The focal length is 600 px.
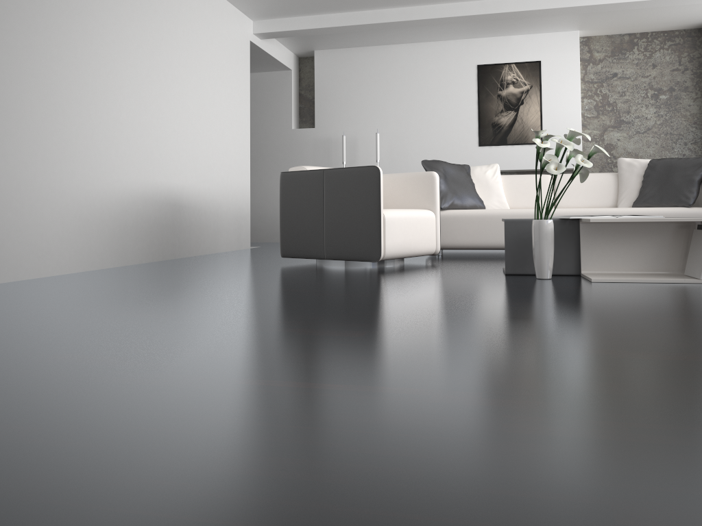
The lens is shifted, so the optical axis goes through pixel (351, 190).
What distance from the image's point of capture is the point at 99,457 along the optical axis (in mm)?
867

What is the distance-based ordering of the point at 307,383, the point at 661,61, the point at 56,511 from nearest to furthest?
the point at 56,511 < the point at 307,383 < the point at 661,61

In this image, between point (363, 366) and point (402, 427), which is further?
point (363, 366)

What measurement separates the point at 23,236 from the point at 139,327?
189cm

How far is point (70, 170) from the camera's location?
3753 mm

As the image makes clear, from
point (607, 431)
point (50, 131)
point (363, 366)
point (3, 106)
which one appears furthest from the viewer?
point (50, 131)

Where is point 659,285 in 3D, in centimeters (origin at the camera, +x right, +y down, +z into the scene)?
(146, 45, 285)

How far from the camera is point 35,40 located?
349 cm

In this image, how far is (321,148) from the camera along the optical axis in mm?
7804

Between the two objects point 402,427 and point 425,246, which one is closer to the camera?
point 402,427

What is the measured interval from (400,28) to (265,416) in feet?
21.0

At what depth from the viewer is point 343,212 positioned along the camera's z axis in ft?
13.0

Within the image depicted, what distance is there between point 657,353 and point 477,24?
588cm

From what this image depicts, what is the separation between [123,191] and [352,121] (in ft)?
12.8

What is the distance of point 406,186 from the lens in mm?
4489

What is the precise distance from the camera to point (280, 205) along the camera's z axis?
431 centimetres

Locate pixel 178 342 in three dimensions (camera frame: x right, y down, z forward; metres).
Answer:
(-0.47, 0.42, 1.66)

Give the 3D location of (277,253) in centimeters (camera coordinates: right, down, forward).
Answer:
(-69, 58, 562)

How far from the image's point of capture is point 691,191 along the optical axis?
15.4ft

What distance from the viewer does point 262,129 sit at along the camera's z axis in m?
8.00

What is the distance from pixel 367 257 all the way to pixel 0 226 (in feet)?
6.82

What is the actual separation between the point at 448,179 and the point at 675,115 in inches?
143

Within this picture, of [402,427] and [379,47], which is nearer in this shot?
[402,427]
